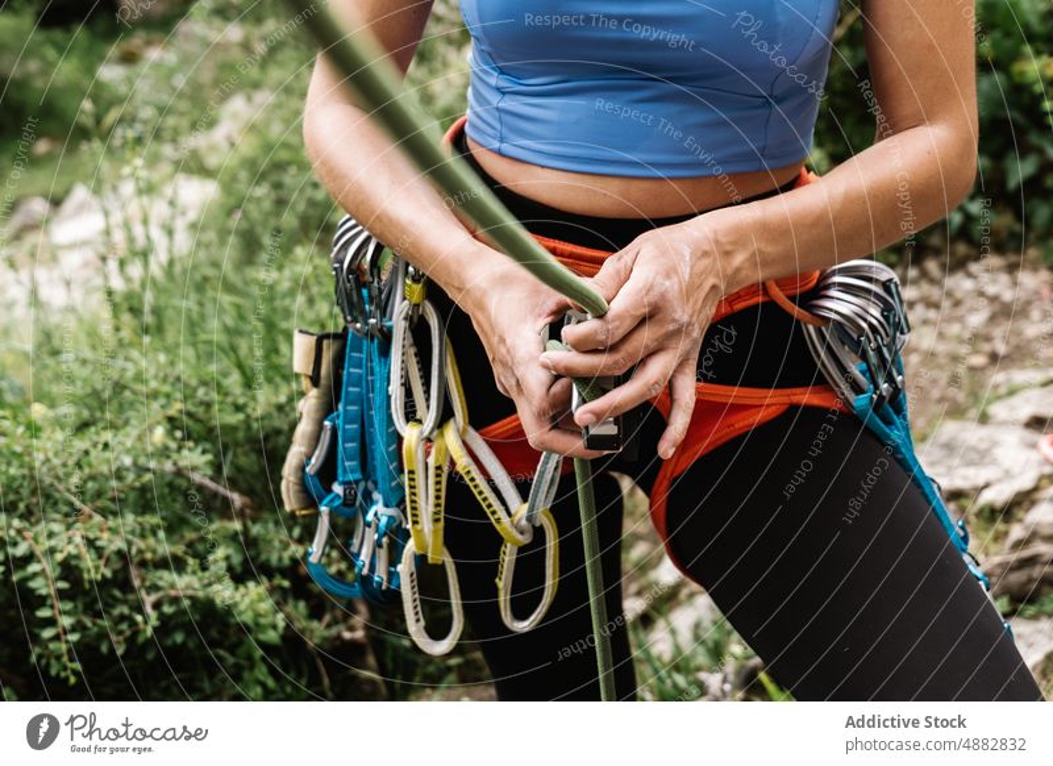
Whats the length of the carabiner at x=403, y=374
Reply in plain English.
That's around 0.3 ft.
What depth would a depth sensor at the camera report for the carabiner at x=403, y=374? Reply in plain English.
Its depth is about 4.1 ft.
